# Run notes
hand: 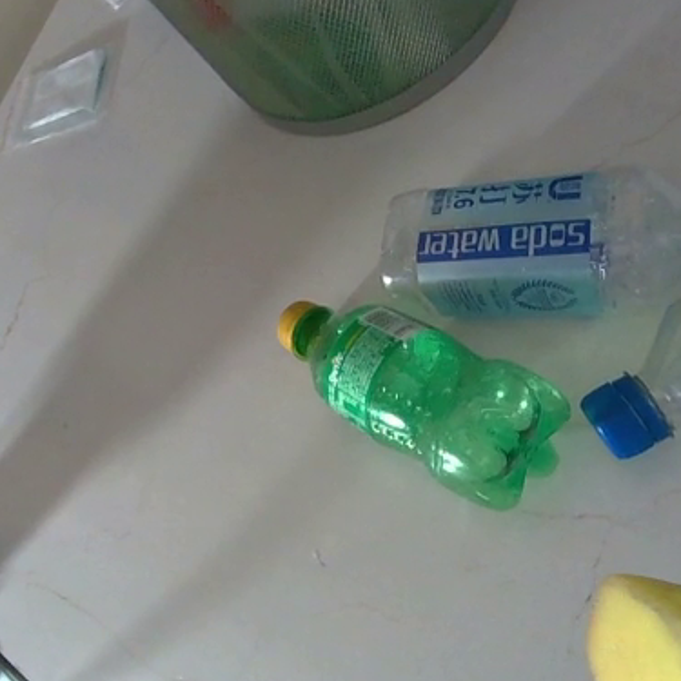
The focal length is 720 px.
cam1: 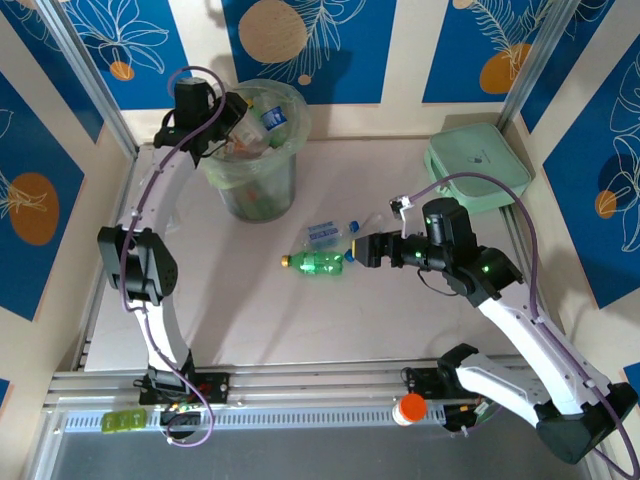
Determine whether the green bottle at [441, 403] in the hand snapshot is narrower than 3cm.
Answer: No.
